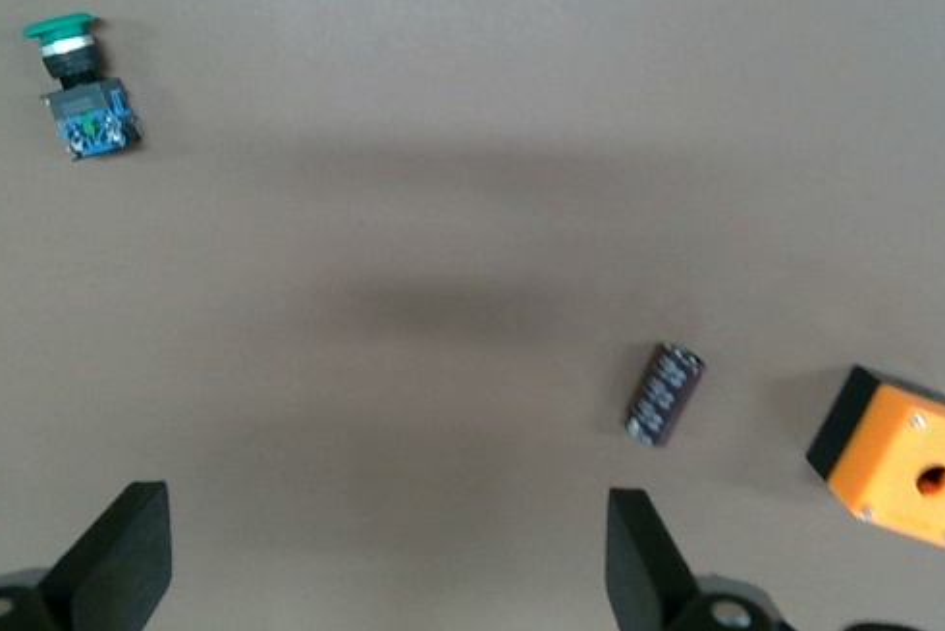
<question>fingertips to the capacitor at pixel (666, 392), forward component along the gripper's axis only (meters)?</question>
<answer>0.303 m.</answer>
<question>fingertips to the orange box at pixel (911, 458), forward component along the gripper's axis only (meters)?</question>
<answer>0.270 m.</answer>
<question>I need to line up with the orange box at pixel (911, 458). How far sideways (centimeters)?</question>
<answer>That's 29.6 cm right.</answer>
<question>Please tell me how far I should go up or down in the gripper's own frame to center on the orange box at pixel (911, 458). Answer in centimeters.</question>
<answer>You'd move 10.8 cm down.</answer>
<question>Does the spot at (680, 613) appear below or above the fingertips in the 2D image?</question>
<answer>The spot at (680, 613) appears below the fingertips in the 2D image.</answer>
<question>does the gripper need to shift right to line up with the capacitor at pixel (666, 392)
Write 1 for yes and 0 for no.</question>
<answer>1</answer>
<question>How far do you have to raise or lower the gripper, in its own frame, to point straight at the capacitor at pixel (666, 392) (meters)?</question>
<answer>Go 0.077 m down.</answer>
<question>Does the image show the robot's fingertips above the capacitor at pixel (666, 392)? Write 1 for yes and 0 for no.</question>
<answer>0.</answer>
